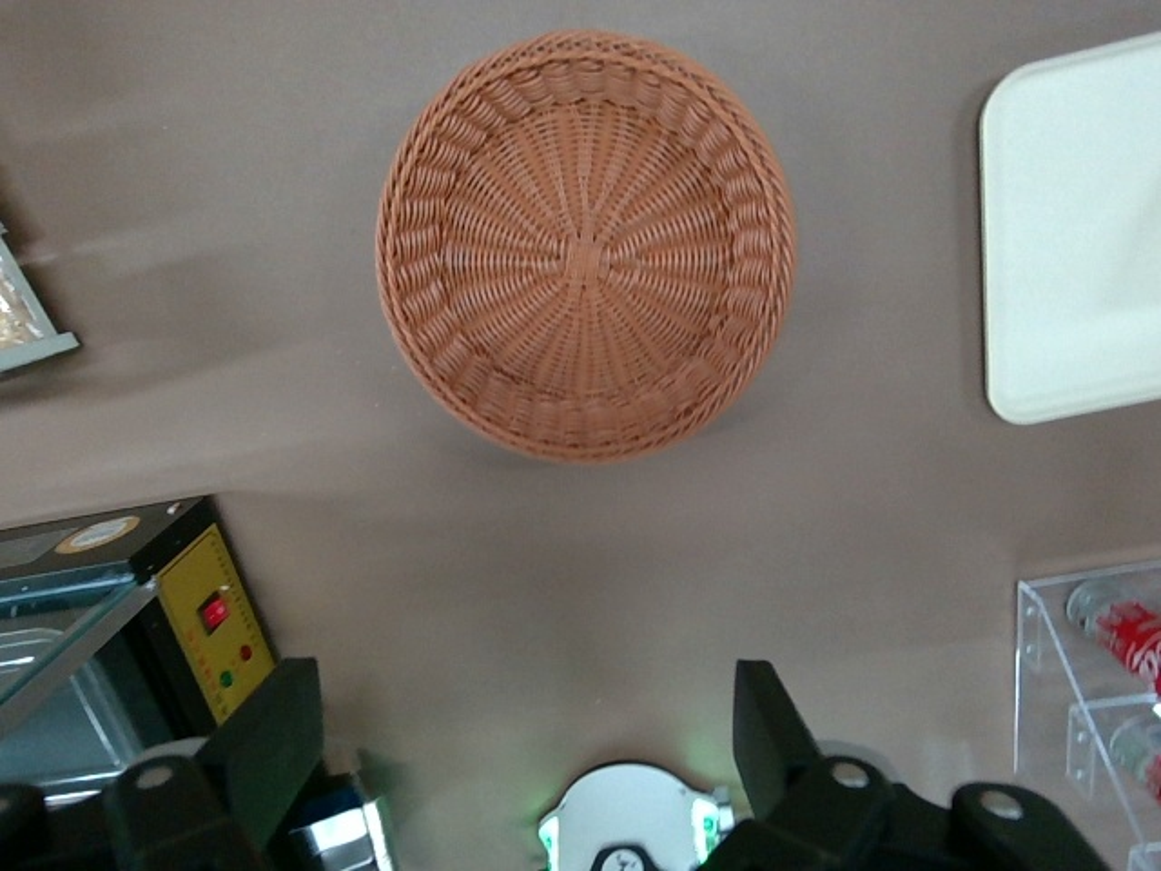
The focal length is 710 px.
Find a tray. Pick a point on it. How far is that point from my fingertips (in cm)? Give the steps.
Where the fingertips would meet: pixel (533, 670), depth ≈ 16.3 cm
Tray: pixel (1074, 238), depth ≈ 52.9 cm
Ahead = object depth − fingertip depth = 52.9 − 16.3 = 36.6 cm
Right of the fingertips ≈ 38.3 cm
Down from the fingertips ≈ -20.9 cm
Total distance = √(ahead² + right² + down²) = √(36.6² + 38.3² + (-20.9)²) = 56.9 cm
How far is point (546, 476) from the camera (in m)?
0.610
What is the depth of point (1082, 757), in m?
0.696
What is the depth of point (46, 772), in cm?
62.3
